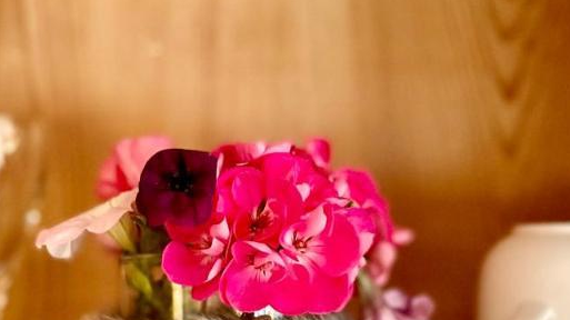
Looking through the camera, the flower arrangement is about 47 cm away.
